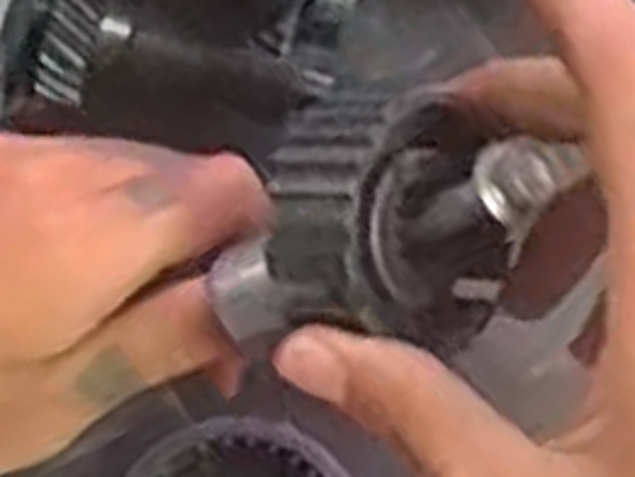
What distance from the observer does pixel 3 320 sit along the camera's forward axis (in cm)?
39.0

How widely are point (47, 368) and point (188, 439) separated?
8.8 centimetres

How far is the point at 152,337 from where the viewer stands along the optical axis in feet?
1.321

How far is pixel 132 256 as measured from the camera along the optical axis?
39.7cm

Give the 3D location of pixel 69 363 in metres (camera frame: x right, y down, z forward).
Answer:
(-0.057, 0.029, 0.398)

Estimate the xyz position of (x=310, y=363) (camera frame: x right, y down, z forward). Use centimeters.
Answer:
(-0.2, 2.5, 35.3)

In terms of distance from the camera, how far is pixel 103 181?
0.406 metres

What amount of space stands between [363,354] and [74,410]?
91 millimetres

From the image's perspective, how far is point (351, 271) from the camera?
0.341 m

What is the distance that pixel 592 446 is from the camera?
0.320 metres

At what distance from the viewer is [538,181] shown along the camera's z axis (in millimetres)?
340

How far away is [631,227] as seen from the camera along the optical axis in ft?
1.005

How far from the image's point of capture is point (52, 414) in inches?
15.83

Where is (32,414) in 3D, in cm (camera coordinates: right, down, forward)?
(-6.6, 4.1, 40.1)

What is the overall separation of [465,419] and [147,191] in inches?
4.26
